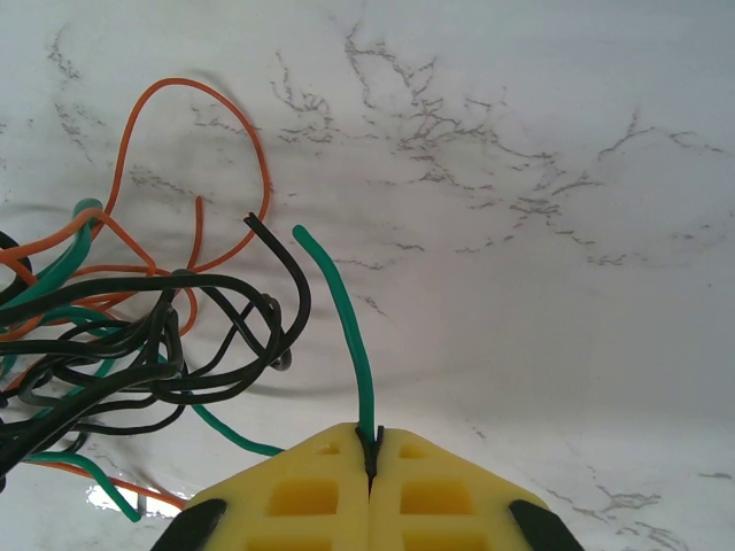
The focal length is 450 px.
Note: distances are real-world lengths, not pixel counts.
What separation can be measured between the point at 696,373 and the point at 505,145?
0.090m

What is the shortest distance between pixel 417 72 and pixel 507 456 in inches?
4.85

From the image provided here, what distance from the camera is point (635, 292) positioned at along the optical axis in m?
0.137

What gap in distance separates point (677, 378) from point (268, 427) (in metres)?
0.126

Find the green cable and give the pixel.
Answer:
[349, 333]

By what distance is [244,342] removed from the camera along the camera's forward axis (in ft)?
0.476

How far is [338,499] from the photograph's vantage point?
65 millimetres

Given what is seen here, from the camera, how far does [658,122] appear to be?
13.8 cm

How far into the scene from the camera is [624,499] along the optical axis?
0.444ft

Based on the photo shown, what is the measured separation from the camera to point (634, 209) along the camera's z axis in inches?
5.42

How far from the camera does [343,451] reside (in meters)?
0.079

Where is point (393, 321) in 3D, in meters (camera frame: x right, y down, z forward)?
(0.008, 0.013, 0.142)

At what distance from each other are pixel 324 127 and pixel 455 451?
4.33 inches

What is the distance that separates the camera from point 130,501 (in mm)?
147

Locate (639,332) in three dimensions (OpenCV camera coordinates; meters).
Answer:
(0.082, 0.016, 0.136)

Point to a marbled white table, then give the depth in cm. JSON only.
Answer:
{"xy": [551, 172], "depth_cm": 14.0}
